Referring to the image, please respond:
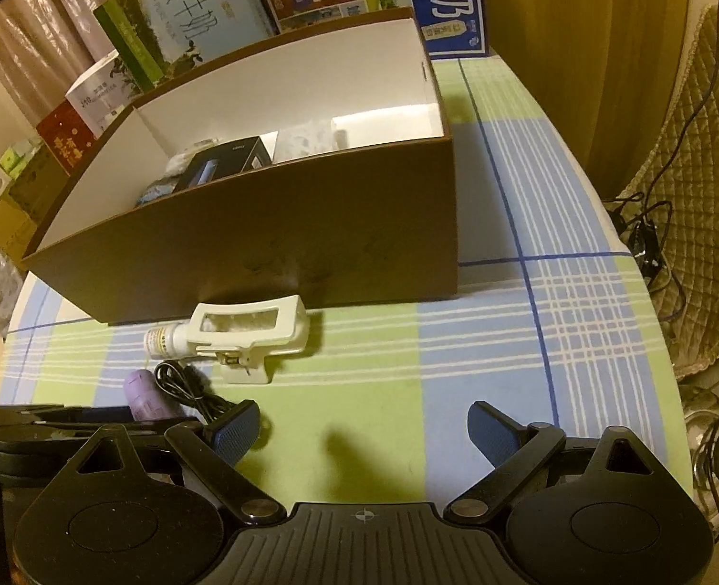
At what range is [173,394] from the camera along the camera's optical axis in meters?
0.22

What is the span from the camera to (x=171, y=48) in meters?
0.35

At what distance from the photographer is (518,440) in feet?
0.29

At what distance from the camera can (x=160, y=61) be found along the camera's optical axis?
0.37 meters

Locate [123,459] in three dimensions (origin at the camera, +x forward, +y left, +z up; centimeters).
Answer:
(6.1, 5.3, -3.6)

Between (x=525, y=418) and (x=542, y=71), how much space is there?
24.27 inches

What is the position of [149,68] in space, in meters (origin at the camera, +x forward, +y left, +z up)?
(0.370, 0.298, 0.326)

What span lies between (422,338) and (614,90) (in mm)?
699

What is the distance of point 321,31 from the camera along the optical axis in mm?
278

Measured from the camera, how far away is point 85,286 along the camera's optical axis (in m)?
0.23

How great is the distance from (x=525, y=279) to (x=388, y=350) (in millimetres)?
103

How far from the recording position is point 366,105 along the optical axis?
0.35 meters

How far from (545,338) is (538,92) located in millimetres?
571

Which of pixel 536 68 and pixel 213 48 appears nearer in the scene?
pixel 213 48

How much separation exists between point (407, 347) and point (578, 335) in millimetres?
110

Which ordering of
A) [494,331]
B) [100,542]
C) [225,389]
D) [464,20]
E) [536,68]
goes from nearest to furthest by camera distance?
[100,542]
[494,331]
[225,389]
[464,20]
[536,68]

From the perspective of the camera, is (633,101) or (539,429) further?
(633,101)

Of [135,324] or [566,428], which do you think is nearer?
[566,428]

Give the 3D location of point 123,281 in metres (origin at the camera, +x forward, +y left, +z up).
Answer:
(0.222, 0.173, 0.011)

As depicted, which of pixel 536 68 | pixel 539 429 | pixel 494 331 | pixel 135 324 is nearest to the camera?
pixel 539 429

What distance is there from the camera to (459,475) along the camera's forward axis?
0.17 meters

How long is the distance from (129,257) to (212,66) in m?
0.24

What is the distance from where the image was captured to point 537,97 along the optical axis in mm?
541
